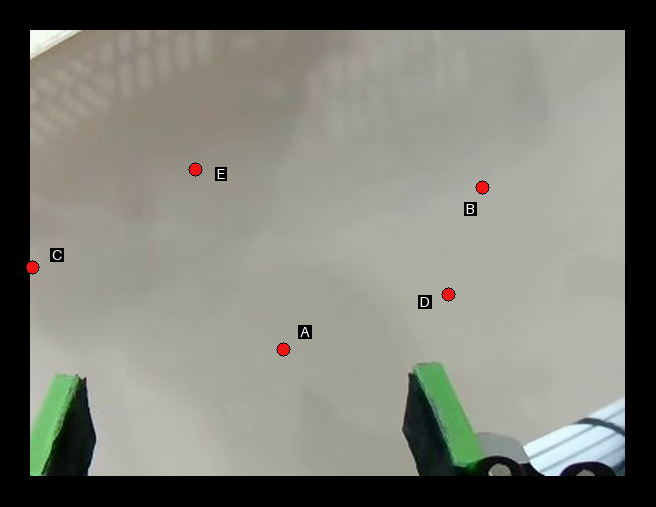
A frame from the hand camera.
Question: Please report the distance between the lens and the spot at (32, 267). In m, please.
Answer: 0.314 meters

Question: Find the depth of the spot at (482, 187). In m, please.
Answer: 0.311 meters

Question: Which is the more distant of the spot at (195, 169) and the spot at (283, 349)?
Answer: the spot at (283, 349)

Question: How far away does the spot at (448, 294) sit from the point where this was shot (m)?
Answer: 0.334 meters

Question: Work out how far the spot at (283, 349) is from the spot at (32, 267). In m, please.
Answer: 0.163 meters

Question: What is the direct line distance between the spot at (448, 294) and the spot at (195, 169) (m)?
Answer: 0.163 meters

